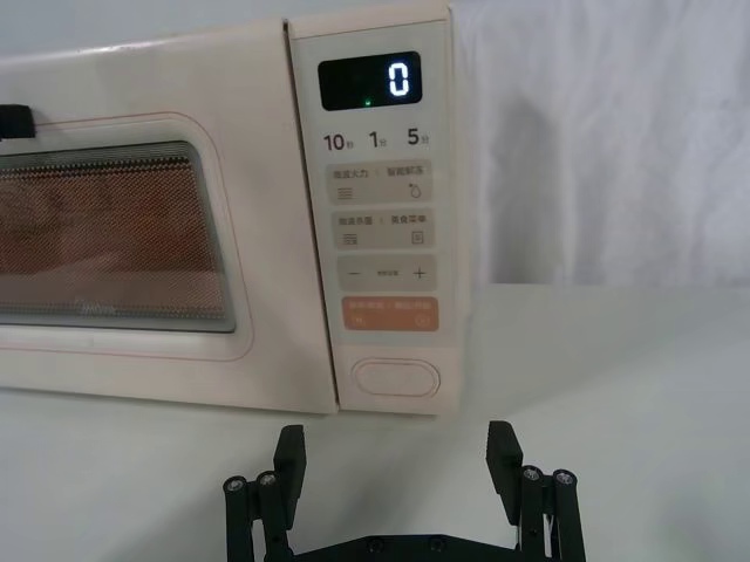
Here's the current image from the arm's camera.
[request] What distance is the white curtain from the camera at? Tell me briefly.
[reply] Relative to the camera, the white curtain sits at a depth of 51.7 cm.
